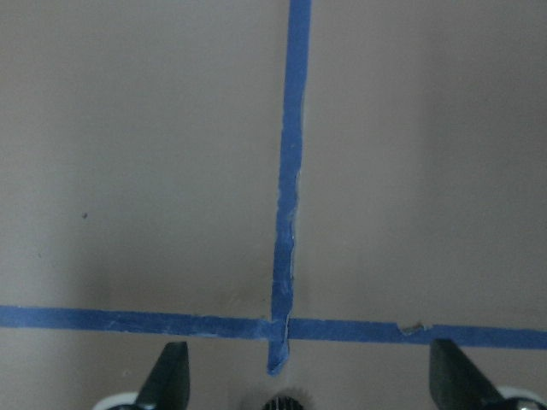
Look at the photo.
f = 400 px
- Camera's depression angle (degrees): 88
